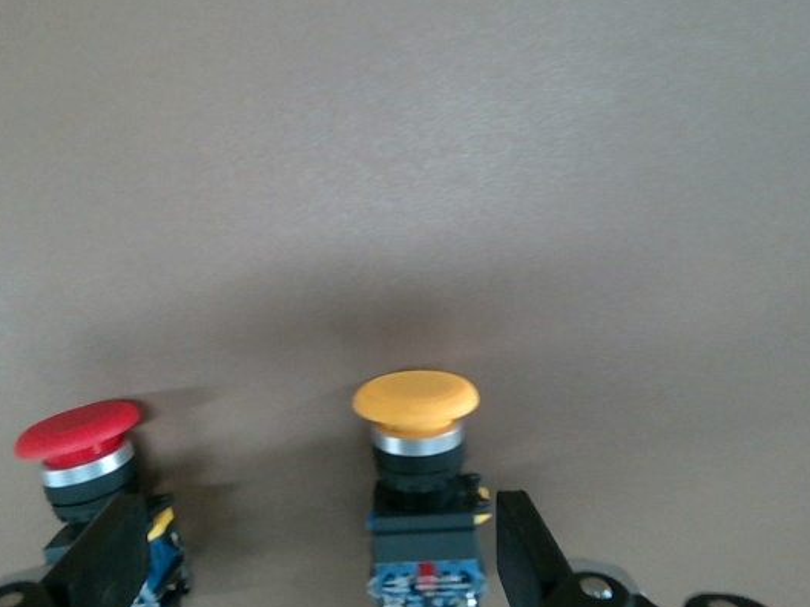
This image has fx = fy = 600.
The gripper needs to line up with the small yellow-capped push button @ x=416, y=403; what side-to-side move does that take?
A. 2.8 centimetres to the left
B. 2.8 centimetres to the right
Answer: B
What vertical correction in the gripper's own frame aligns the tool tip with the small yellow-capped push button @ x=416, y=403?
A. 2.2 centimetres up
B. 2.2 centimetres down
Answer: A
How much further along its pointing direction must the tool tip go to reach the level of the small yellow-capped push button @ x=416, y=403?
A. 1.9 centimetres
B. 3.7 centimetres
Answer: A
